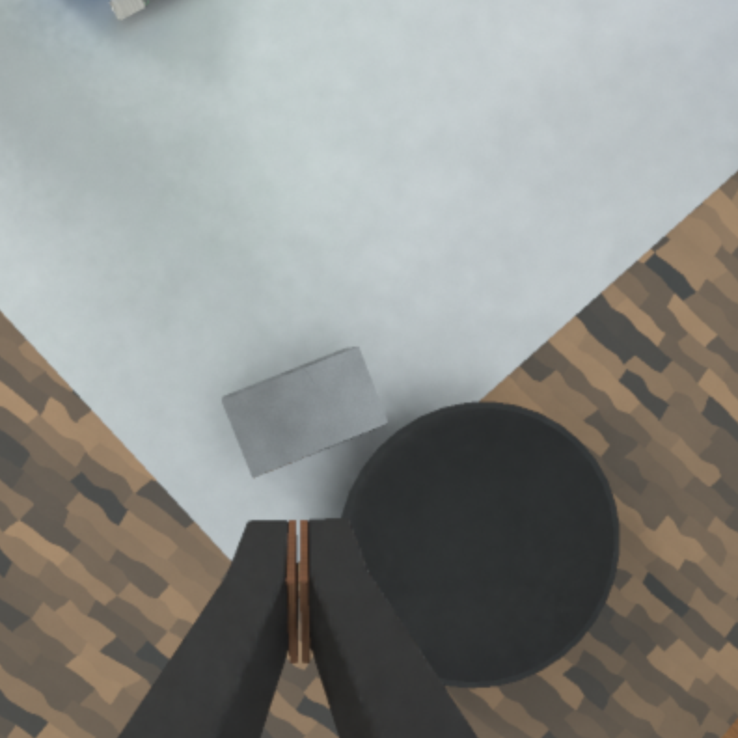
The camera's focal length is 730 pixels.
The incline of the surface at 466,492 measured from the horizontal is 0°.
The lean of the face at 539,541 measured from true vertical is 59°.
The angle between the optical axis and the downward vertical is 11°.
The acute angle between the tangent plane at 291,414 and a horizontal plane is 0°.
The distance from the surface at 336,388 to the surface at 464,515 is 4.0 inches.
